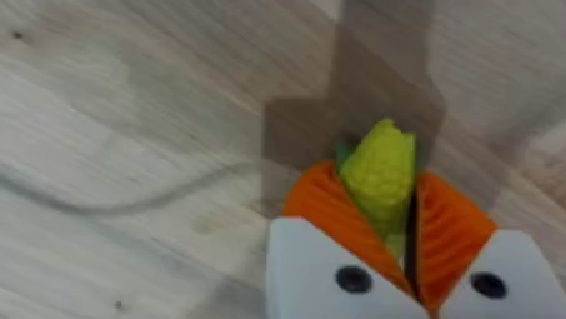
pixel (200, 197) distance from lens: 20.7cm
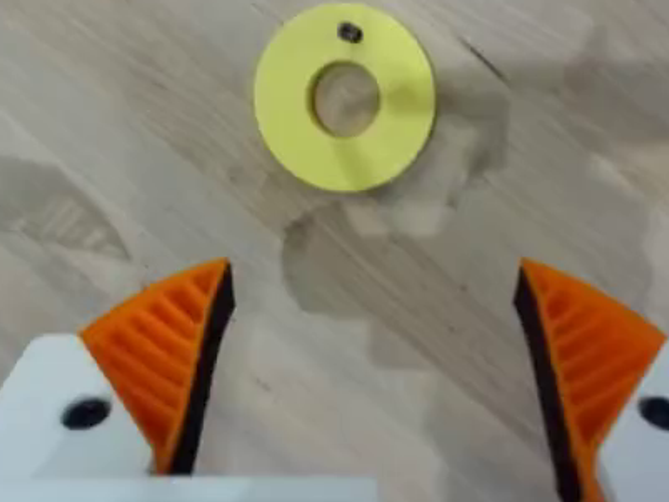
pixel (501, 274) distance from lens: 31.7cm
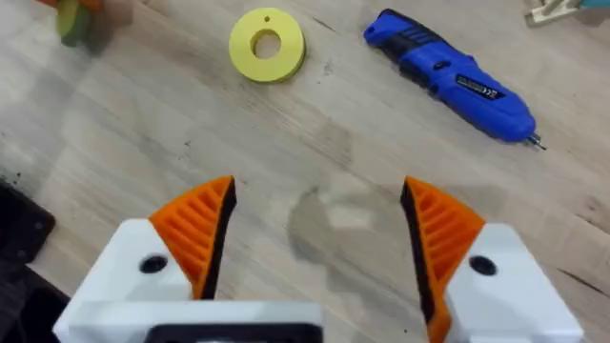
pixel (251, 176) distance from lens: 41.9cm
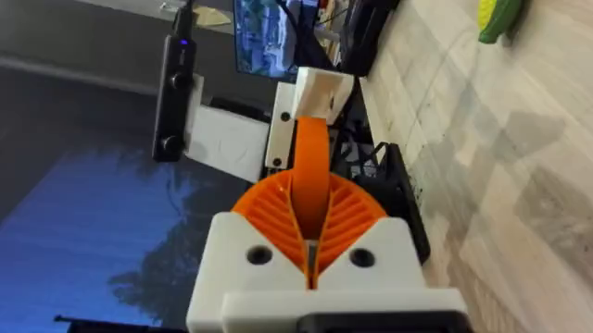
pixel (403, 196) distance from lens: 43.9cm
